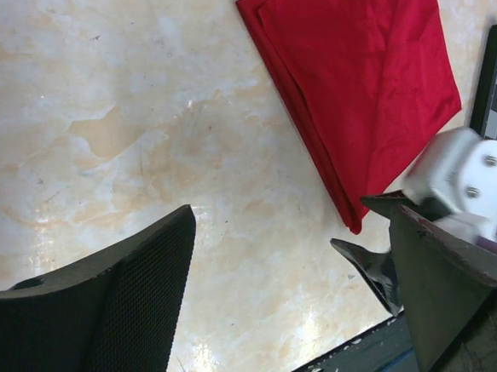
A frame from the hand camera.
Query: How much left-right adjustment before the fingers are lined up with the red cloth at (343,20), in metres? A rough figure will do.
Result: 0.04 m to the right
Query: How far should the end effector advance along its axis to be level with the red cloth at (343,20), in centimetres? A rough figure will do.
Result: 23 cm
